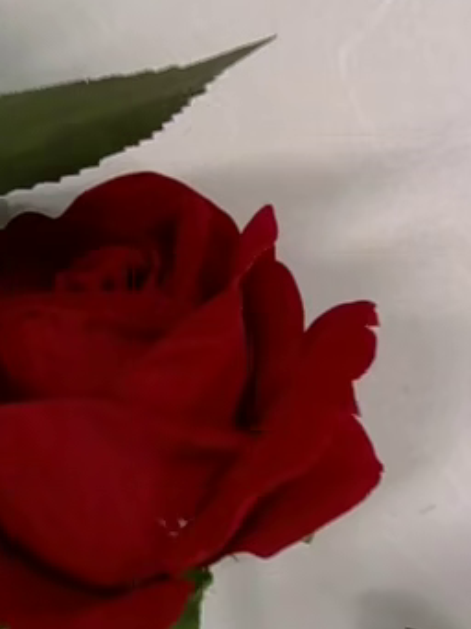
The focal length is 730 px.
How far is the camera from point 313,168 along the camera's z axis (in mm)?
156

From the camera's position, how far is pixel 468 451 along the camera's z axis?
168 millimetres

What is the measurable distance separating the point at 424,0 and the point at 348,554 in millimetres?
123

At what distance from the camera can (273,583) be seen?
0.173m

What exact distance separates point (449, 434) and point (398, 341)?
0.026 metres

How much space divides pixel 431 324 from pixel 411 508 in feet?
0.146

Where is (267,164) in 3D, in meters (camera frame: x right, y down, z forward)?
(0.007, -0.031, 0.156)

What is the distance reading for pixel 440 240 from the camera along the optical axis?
15.9 centimetres

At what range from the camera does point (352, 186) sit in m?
0.157

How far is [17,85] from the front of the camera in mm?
152

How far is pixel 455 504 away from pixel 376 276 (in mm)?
58

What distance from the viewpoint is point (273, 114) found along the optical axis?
15.4 centimetres

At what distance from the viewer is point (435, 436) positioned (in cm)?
16.7

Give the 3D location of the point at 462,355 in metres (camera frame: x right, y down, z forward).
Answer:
(0.051, 0.010, 0.164)

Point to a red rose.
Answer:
[102,409]
